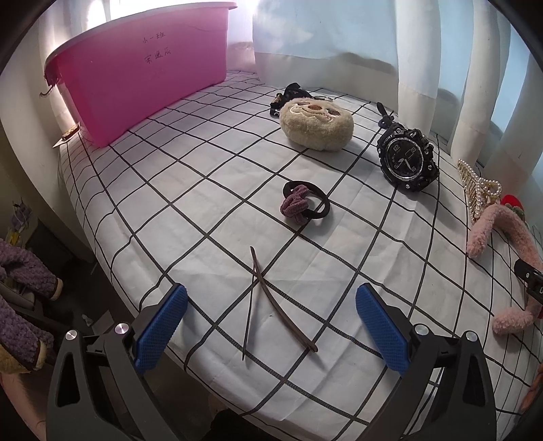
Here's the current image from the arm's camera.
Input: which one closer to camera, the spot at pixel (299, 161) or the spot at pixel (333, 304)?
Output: the spot at pixel (333, 304)
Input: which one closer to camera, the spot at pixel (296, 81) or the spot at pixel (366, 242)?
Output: the spot at pixel (366, 242)
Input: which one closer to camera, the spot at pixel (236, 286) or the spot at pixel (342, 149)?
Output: the spot at pixel (236, 286)
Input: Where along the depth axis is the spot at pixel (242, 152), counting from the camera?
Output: roughly 19.0cm
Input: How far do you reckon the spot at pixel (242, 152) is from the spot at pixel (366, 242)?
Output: roughly 13.6cm
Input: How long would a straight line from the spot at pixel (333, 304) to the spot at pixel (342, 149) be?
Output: roughly 15.7cm
